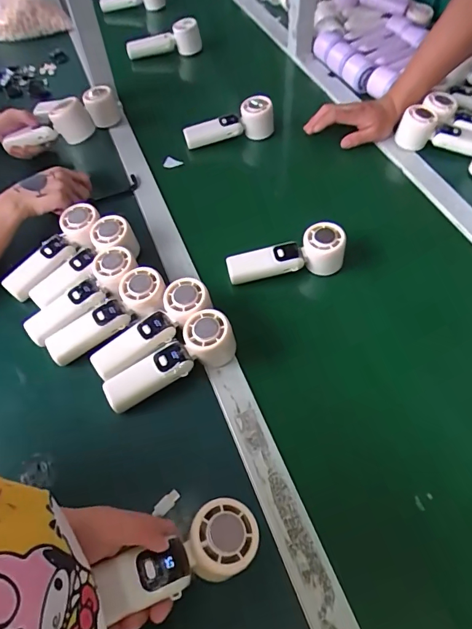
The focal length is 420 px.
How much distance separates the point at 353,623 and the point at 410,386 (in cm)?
33.7

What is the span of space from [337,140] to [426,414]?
19.64 inches

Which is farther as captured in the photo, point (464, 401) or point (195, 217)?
point (195, 217)

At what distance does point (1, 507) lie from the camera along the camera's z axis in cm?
24.4

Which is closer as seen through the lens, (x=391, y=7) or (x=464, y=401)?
(x=464, y=401)

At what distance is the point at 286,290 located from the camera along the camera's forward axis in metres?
0.633

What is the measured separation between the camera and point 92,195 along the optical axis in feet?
2.308

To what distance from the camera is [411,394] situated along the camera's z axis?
0.631 m

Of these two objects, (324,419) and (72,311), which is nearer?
(72,311)

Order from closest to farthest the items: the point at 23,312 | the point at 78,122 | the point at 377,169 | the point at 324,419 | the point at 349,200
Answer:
1. the point at 23,312
2. the point at 324,419
3. the point at 78,122
4. the point at 377,169
5. the point at 349,200

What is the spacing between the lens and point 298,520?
1.410 feet

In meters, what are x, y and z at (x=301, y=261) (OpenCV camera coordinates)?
(0.091, -0.073, 0.585)

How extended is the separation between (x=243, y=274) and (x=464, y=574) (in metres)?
0.526

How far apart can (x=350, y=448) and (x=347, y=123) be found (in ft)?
1.810

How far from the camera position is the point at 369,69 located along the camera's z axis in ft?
2.654

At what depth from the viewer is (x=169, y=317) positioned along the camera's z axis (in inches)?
20.82

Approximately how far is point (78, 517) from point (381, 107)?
29.96 inches

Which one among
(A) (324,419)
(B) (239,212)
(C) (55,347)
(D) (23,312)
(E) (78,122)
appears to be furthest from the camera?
(B) (239,212)

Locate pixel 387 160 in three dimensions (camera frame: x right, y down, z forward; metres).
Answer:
(0.283, -0.289, 0.786)

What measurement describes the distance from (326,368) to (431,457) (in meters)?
0.222

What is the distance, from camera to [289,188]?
1052 millimetres

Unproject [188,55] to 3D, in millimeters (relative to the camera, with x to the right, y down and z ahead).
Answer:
(-117, -636, 1034)

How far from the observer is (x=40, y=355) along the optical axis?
0.551m
